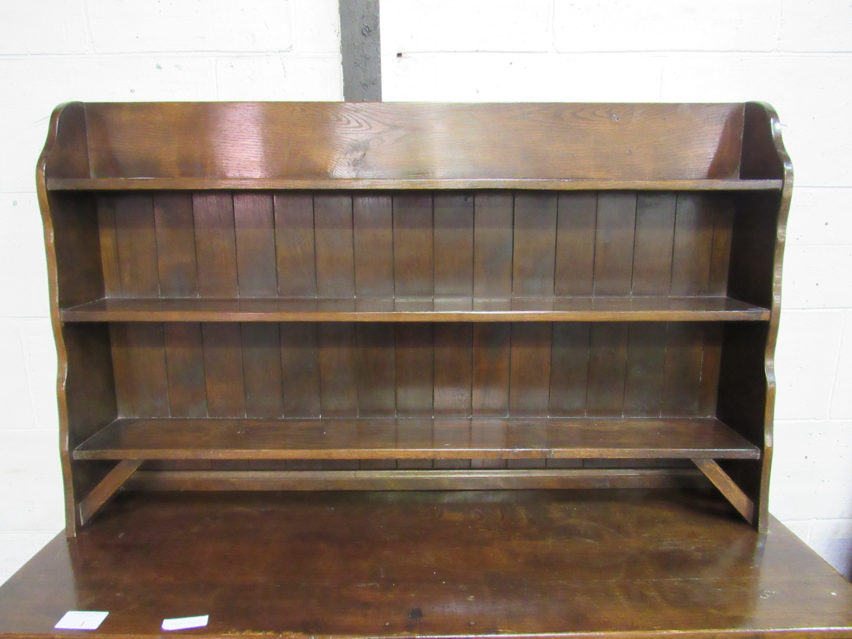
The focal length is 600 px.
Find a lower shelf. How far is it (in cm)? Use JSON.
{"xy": [411, 438], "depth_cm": 109.0}
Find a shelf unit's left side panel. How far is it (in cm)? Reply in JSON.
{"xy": [74, 290], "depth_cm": 104.2}
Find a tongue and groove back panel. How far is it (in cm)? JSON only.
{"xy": [417, 246], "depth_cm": 113.0}
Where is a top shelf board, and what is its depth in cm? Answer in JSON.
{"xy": [394, 182], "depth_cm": 97.9}
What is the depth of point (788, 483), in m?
1.29
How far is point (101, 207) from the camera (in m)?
1.11
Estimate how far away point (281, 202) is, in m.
1.12
